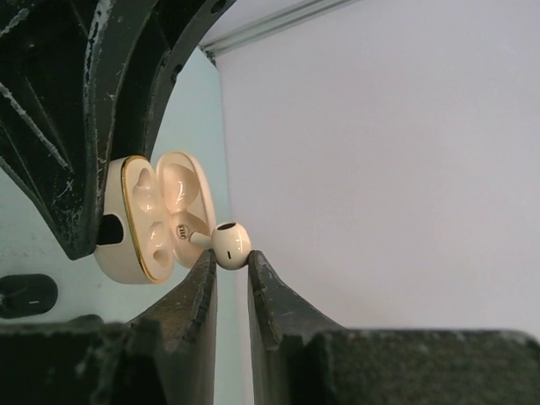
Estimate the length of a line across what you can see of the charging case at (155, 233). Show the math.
True span ≈ 5.5 cm
Edge pixels: (147, 283), (169, 152)
Apparent span = √((169 - 147)² + (283 - 152)²) = 133 px
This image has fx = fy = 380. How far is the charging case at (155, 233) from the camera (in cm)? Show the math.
Distance = focal length · true span / apparent span = 380 · 5.5 / 133 = 15.7 cm
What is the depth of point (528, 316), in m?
0.570
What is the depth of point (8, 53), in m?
0.127
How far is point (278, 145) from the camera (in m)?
0.827
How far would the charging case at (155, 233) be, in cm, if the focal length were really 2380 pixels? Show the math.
Distance = focal length · true span / apparent span = 2380 · 5.5 / 133 = 98.4 cm
